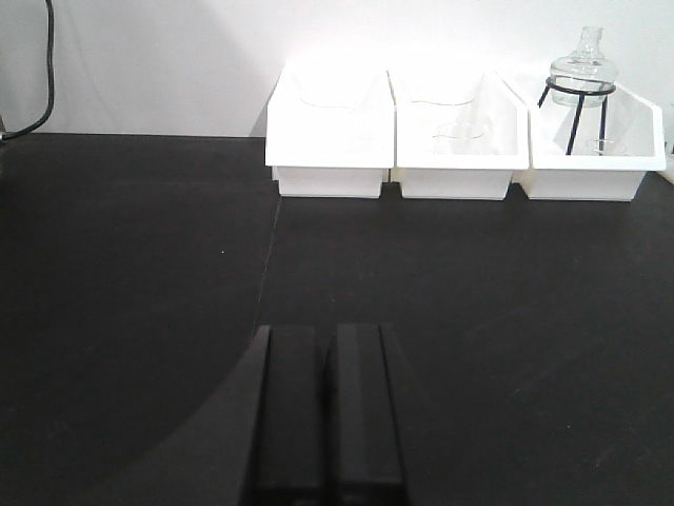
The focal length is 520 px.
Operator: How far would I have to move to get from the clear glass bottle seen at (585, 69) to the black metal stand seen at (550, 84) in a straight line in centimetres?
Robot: about 4.1 cm
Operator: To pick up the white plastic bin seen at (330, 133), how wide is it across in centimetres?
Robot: about 15.1 cm
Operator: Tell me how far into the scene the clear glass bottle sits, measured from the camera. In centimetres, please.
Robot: about 62.9 cm
